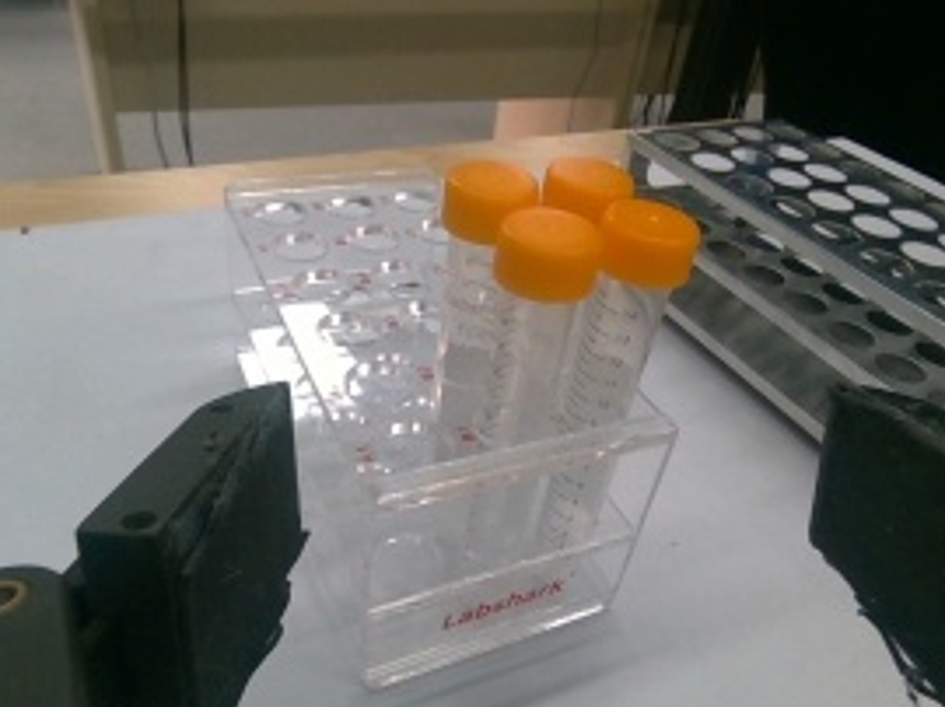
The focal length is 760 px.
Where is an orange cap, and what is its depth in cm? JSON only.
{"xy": [547, 246], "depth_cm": 14.4}
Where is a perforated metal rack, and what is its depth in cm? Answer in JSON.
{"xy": [852, 278], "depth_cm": 26.4}
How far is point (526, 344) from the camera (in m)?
0.159
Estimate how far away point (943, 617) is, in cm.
7.9
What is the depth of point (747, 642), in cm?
22.5
